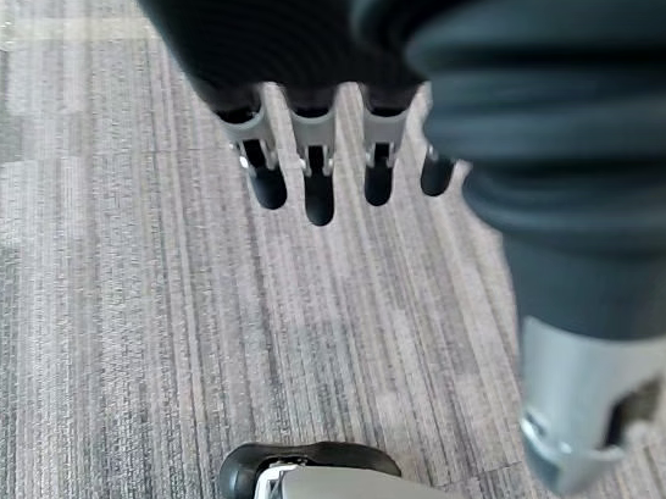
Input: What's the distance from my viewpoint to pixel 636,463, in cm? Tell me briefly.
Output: Pixel 636,463 sits about 43.1 cm away.
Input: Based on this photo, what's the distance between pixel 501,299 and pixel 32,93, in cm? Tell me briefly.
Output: Close to 65.5 cm.
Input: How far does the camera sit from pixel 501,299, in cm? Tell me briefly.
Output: Close to 48.1 cm.
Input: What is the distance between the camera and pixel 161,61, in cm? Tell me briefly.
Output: About 53.0 cm from the camera.
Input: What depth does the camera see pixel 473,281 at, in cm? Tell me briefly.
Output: Estimated at 48.5 cm.
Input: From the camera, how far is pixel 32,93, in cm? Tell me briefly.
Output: The depth is 48.4 cm.
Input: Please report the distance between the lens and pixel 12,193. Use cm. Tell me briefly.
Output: Approximately 43.9 cm.
